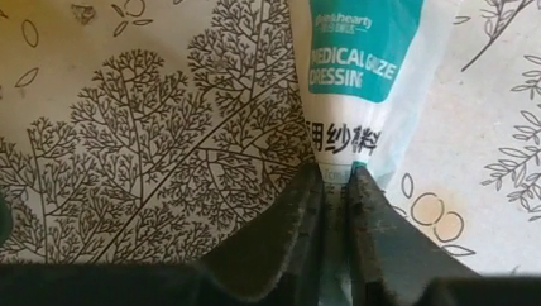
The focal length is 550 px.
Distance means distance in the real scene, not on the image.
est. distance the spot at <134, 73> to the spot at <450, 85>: 3 inches
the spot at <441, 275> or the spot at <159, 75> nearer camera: The spot at <441, 275>
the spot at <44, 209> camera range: 6 inches
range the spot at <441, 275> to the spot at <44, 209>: 5 inches
